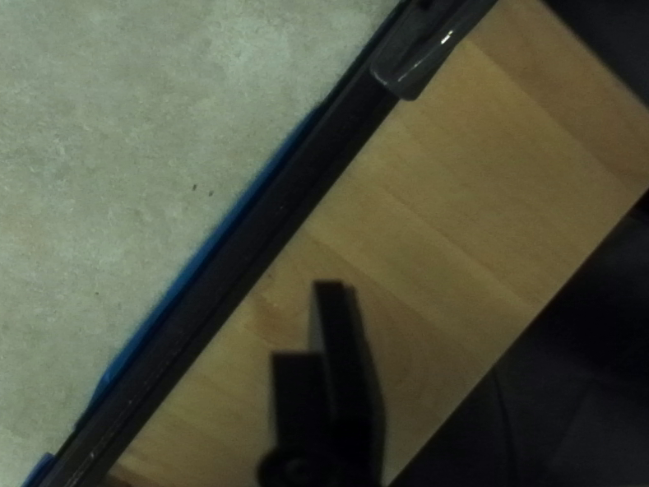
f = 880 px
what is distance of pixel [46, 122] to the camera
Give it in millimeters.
about 340 millimeters
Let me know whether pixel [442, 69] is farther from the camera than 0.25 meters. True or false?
true
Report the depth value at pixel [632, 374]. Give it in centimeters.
about 132.6 centimeters
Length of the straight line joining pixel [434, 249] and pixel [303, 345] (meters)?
about 0.075 meters
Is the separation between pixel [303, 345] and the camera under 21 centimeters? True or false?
false
